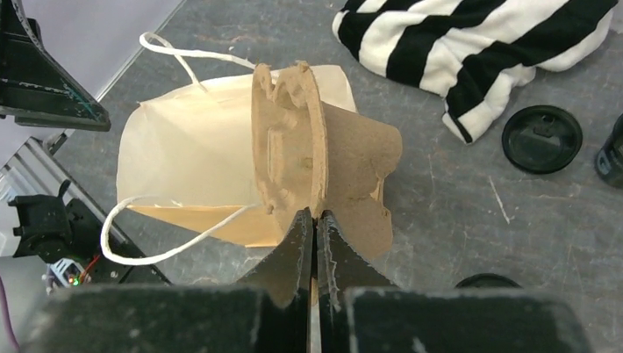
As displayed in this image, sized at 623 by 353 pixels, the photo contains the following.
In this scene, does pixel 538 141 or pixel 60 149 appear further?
pixel 60 149

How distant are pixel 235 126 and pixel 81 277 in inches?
18.76

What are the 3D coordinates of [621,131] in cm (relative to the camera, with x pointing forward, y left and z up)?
(40.1, -33.8, 4.9)

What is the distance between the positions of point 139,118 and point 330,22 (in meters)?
0.44

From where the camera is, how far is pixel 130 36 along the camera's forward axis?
81.9 cm

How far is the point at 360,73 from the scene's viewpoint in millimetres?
634

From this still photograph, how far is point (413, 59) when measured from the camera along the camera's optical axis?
56.5 centimetres

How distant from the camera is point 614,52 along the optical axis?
1.740 ft

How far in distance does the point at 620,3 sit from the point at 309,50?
47.4 cm

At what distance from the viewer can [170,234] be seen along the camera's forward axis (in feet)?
2.08

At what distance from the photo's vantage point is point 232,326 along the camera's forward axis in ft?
0.10

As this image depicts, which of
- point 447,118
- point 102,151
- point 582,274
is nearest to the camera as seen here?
point 582,274

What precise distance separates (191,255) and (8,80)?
37.2cm

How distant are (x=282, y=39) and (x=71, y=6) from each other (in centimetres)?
41.5

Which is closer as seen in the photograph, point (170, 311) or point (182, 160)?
point (170, 311)

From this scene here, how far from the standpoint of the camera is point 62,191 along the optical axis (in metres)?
0.71

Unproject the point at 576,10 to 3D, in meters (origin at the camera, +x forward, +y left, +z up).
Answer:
(0.497, -0.356, 0.223)

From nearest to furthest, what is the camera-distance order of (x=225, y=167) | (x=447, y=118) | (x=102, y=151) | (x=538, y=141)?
(x=225, y=167)
(x=538, y=141)
(x=447, y=118)
(x=102, y=151)

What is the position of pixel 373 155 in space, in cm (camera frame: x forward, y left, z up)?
(17.7, -2.9, 1.0)

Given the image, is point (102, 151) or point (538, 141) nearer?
point (538, 141)

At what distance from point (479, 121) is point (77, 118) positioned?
1.579 feet

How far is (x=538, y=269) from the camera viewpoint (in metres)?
0.47

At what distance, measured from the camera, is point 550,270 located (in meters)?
0.47
